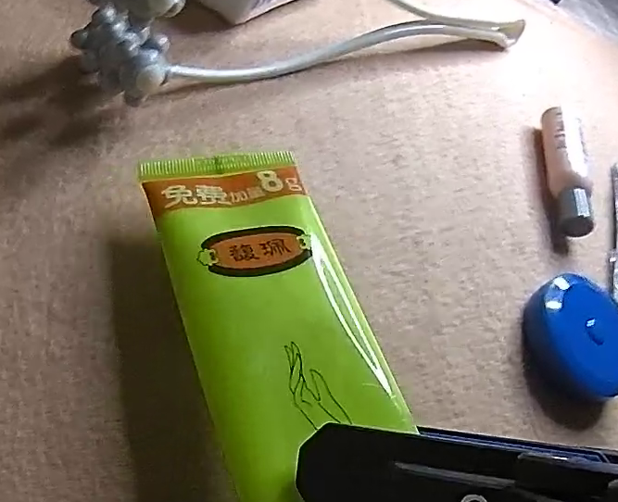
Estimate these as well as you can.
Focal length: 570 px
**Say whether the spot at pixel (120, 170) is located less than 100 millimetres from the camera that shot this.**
no

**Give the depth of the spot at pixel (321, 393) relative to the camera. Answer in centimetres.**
10.8

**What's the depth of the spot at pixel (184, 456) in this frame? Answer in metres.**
0.138

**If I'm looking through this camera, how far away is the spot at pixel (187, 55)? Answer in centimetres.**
21.4

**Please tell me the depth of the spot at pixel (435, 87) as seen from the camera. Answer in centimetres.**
26.1

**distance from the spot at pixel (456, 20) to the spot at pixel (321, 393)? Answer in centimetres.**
22.9

